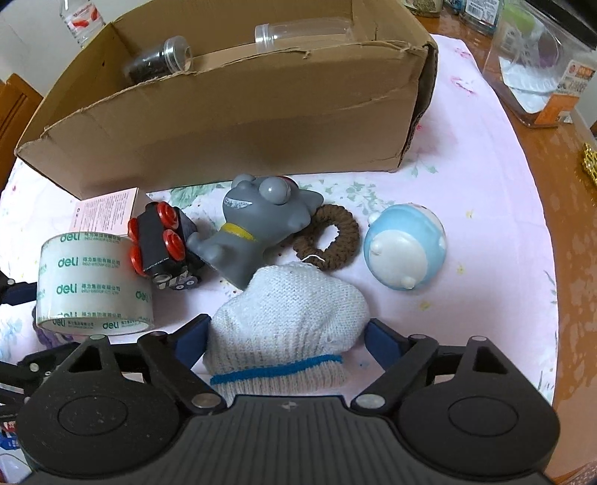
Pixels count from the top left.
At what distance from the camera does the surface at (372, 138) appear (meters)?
~0.148 meters.

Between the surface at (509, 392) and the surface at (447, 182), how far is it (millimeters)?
~165 millimeters.

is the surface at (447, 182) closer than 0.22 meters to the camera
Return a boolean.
True

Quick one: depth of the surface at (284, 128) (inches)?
~5.6 inches.

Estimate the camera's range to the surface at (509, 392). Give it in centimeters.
~4.8 centimeters.

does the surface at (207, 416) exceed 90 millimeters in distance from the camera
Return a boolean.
False

